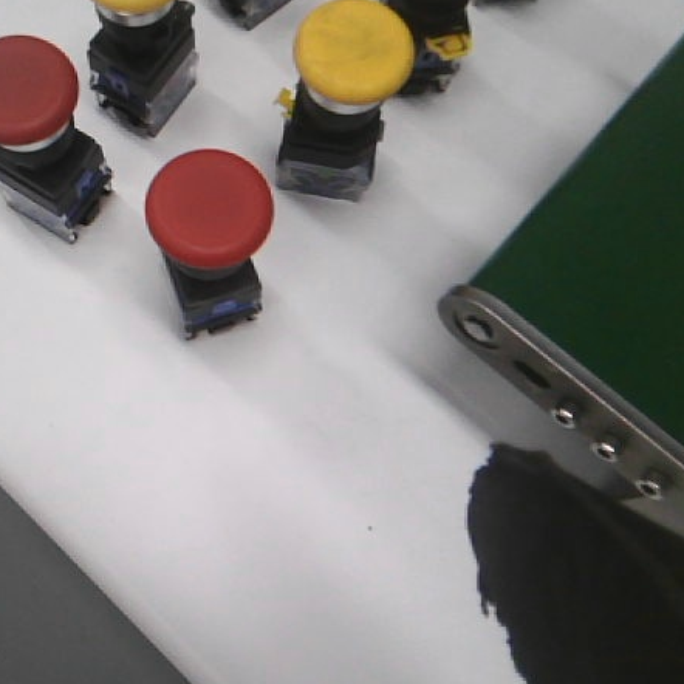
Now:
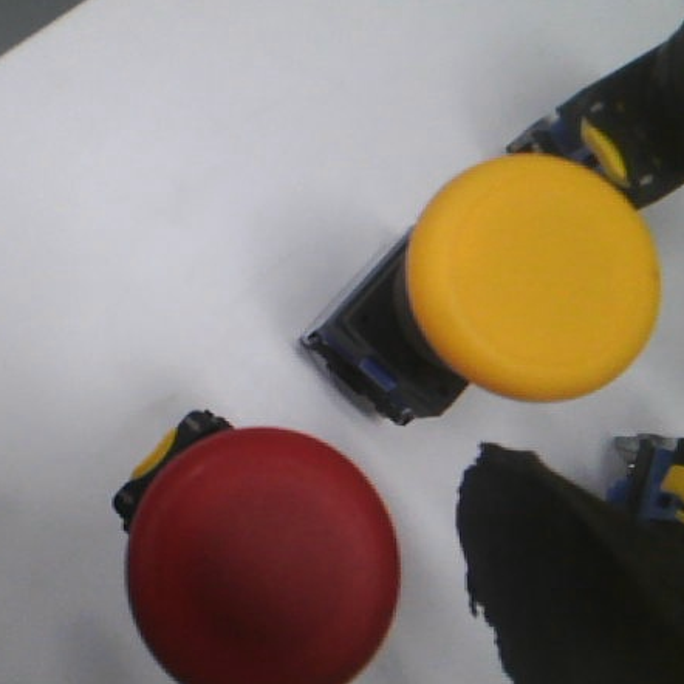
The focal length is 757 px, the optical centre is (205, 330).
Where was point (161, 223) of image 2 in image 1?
hidden
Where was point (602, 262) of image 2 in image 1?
out of view
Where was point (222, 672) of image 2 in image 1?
out of view
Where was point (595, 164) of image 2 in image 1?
out of view
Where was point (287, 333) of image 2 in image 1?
[89, 99]
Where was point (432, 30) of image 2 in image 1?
out of view
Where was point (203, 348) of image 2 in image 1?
hidden
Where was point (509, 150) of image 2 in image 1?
out of view
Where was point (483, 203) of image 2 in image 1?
out of view
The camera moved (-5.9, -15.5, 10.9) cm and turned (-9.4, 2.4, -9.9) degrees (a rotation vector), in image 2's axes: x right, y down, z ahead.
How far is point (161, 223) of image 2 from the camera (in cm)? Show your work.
In image 1: hidden, so can't triangulate
Estimated depth ≈ 18.6 cm
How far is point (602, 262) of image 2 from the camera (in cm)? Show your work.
In image 1: out of view, so can't triangulate
Estimated depth ≈ 11.4 cm
